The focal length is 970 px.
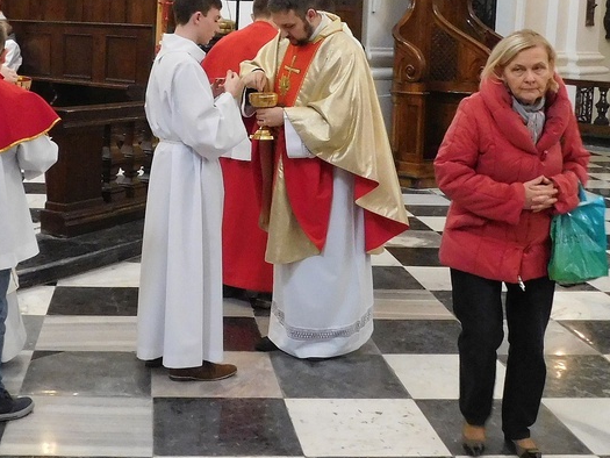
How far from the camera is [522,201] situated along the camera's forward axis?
3.03 metres

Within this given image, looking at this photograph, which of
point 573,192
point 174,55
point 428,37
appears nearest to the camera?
point 573,192

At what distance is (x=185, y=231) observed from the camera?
3.79 metres

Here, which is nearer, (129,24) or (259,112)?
(259,112)

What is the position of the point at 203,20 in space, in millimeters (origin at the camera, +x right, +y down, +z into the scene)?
(-390, -806, 3727)

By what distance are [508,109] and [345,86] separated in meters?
1.16

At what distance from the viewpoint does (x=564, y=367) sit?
439 centimetres

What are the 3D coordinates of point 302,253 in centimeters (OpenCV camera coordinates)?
(-1, 11, 424)

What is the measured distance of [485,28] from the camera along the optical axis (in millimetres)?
9569

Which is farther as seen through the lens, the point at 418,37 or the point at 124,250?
the point at 418,37

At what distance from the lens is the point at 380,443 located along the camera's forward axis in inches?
135

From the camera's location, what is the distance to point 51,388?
3.77 metres

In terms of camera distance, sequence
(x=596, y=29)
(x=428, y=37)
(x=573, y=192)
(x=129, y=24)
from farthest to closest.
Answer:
(x=596, y=29)
(x=129, y=24)
(x=428, y=37)
(x=573, y=192)

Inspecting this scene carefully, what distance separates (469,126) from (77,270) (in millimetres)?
3077

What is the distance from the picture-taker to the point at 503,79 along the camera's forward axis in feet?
10.3

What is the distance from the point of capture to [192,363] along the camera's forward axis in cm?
384

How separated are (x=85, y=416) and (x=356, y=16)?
22.0 ft

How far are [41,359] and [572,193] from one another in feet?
7.54

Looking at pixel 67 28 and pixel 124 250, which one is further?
pixel 67 28

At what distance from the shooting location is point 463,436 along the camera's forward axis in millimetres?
3428

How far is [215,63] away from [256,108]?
1.04 metres

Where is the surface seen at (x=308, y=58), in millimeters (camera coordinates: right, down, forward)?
(15, -739, 4212)

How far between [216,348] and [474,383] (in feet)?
3.66
